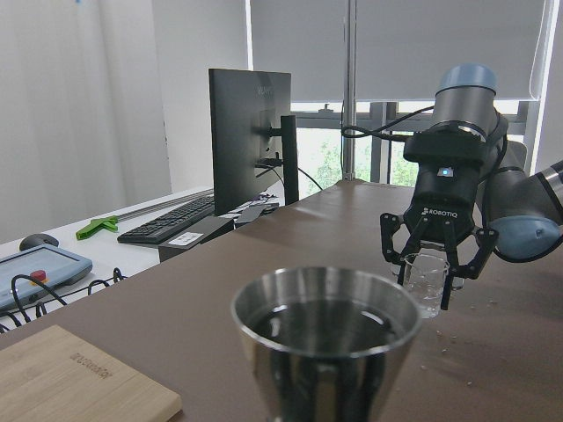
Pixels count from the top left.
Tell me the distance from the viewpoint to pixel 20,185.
Approximately 2348 mm
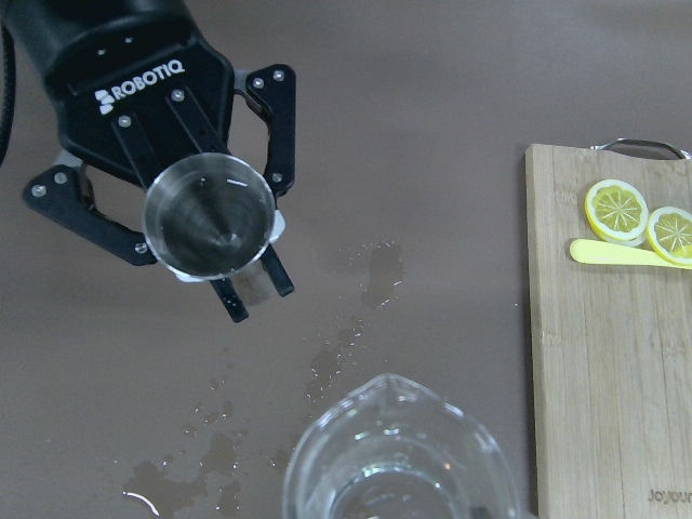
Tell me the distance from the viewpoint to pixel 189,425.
Approximately 401 mm
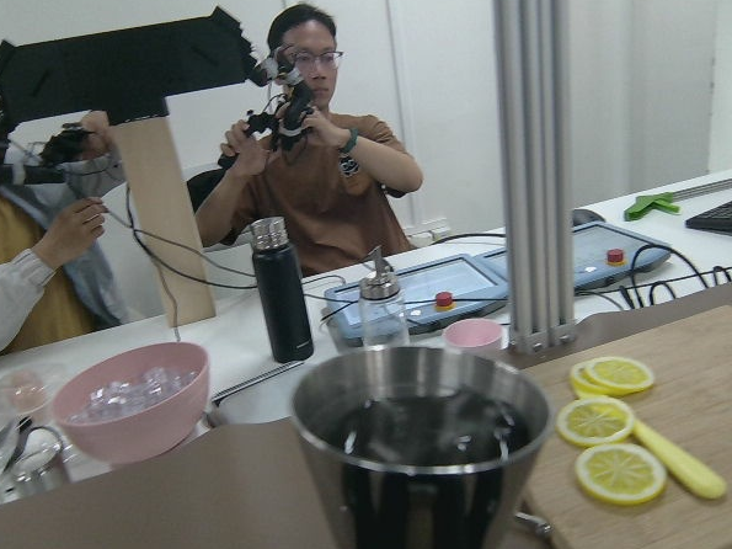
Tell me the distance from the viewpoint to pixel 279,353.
Approximately 888 mm
